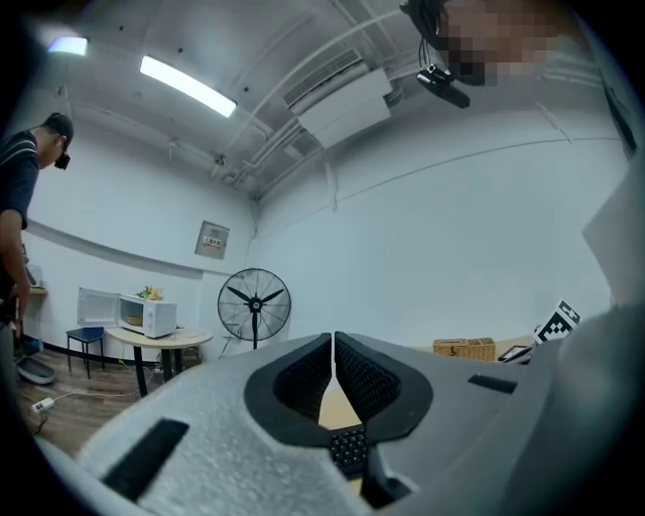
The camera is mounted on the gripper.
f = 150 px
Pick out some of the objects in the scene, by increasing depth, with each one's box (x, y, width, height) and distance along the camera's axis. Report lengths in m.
- black standing fan: [218, 268, 73, 82], 1.415 m
- grey wall box: [196, 221, 34, 39], 2.008 m

